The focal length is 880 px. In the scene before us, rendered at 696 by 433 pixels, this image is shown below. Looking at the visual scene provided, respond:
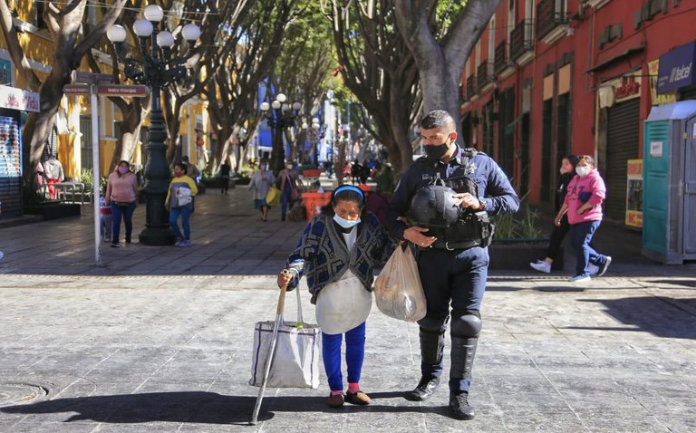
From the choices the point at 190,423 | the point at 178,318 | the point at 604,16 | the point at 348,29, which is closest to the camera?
the point at 190,423

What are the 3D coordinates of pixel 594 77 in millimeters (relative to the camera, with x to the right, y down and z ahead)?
(5756, -3243, 20562)

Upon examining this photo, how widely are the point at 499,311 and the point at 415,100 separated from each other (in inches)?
713

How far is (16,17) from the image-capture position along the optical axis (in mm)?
24438

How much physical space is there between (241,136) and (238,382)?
160 ft

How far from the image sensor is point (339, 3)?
2214 centimetres

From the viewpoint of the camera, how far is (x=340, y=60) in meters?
22.5

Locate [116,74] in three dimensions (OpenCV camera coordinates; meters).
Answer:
(-5.84, -3.57, 22.23)

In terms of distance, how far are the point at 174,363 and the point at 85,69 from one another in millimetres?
26940

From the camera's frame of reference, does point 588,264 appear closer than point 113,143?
Yes

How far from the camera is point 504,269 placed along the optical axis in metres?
11.4

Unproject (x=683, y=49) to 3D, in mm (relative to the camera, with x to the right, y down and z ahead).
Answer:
(5540, -2759, 14555)

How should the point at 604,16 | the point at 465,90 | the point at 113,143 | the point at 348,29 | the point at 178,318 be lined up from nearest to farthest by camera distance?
1. the point at 178,318
2. the point at 604,16
3. the point at 348,29
4. the point at 113,143
5. the point at 465,90

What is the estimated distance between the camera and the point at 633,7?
17859mm

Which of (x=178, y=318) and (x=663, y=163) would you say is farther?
(x=663, y=163)

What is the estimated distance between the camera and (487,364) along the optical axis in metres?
6.04

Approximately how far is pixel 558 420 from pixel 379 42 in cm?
1944

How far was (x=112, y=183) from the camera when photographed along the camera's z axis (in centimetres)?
1398

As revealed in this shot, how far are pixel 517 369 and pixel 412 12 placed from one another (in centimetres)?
797

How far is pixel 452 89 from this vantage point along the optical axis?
1257 centimetres

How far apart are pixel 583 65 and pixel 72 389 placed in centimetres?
1872

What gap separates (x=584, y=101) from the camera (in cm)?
2162
